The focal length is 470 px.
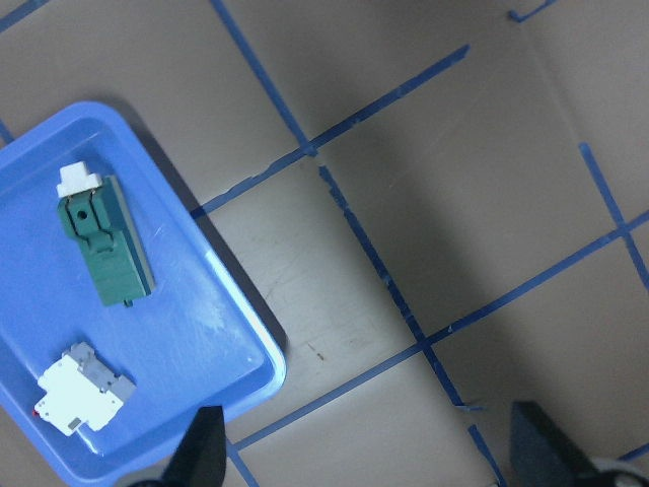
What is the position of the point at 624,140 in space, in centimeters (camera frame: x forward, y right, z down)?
(47.7, 30.2, -10.7)

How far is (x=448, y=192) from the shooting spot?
0.47 m

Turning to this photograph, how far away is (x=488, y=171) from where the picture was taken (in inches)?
18.67

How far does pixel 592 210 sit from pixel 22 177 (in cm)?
56.5

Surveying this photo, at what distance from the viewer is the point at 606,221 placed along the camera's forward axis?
48.9 cm

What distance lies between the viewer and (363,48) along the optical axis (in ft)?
1.47

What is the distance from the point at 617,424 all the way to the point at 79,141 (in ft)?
2.10

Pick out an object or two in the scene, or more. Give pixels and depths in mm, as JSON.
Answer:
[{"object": "blue tray", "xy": [218, 304], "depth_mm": 478}]

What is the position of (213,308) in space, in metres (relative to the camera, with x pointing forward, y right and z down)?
(0.479, -0.116, 0.065)

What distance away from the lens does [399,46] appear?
0.45 metres

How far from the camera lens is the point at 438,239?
0.48m

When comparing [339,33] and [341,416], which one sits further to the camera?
[341,416]

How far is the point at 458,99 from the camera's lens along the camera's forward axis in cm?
46.1

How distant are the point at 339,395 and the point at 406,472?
0.12 m

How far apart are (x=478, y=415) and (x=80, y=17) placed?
565 mm

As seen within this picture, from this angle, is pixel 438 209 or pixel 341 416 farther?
pixel 341 416

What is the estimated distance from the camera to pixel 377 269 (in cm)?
48.5
